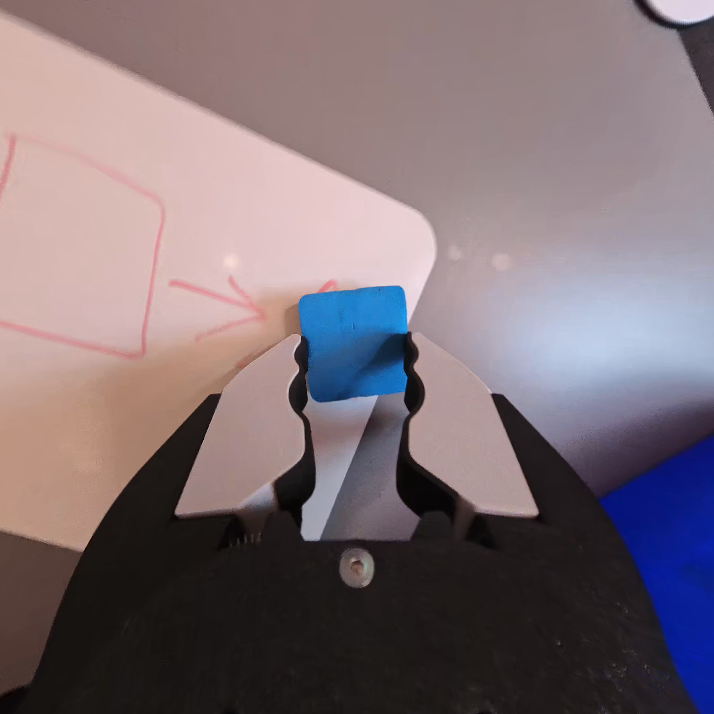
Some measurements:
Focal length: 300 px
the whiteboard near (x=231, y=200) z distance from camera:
146 millimeters.
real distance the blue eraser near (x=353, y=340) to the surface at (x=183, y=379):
92 millimeters.
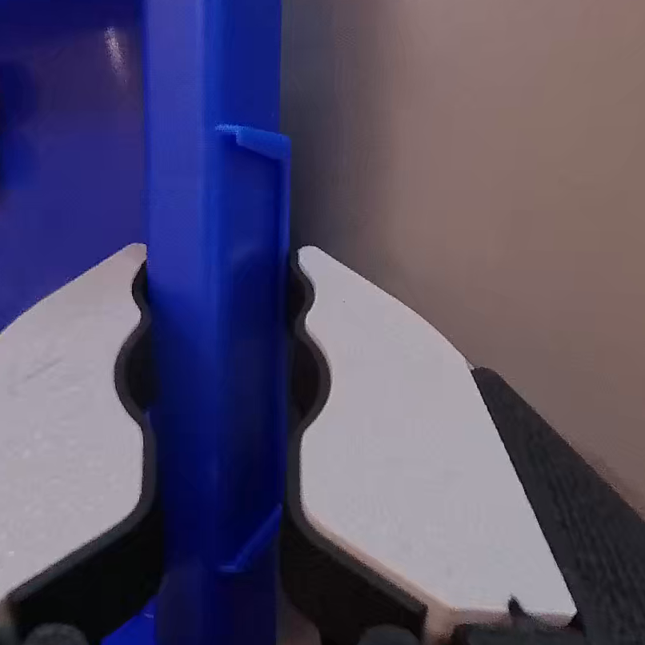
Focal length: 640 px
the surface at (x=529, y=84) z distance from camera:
133 millimeters.
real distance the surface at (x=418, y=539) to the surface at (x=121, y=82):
140 millimeters.
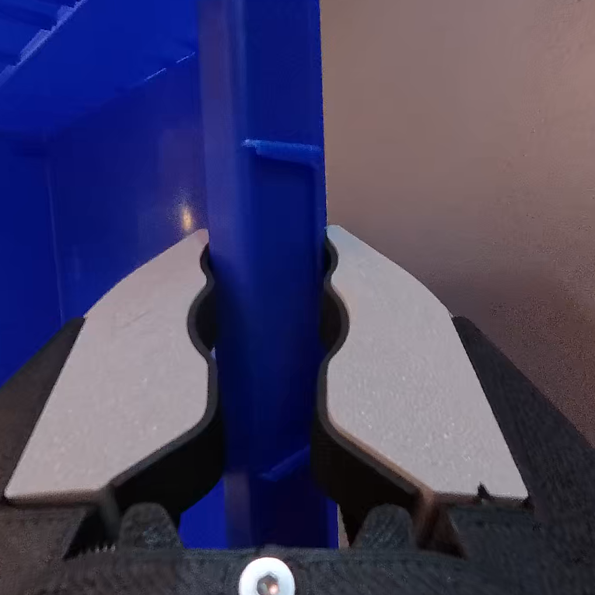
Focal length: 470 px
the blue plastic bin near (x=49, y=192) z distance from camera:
302 millimeters.
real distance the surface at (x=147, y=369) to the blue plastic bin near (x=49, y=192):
276 millimeters.
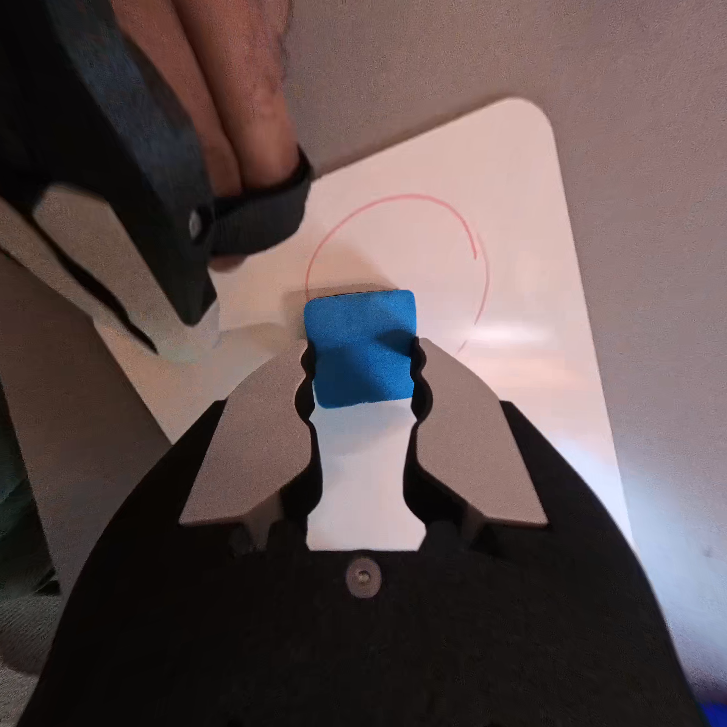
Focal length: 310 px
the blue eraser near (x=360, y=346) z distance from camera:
137 millimeters.
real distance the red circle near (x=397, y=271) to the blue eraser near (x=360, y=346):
45 millimeters.
